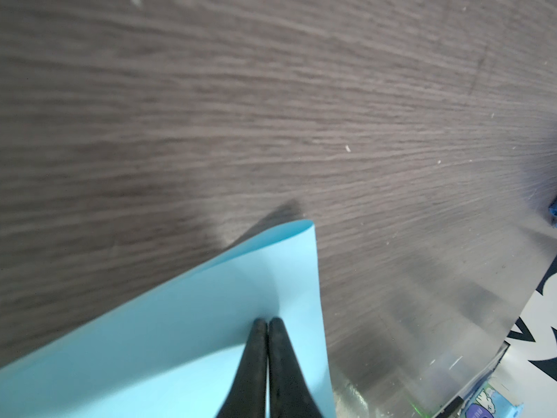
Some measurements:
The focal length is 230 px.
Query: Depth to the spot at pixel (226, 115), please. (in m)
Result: ~0.059 m.
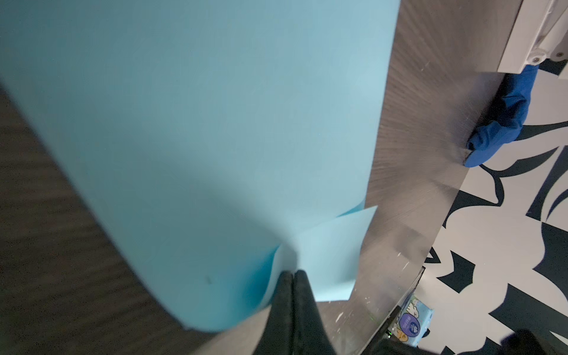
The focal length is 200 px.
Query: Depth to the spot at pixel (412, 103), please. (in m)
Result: ~0.124 m.
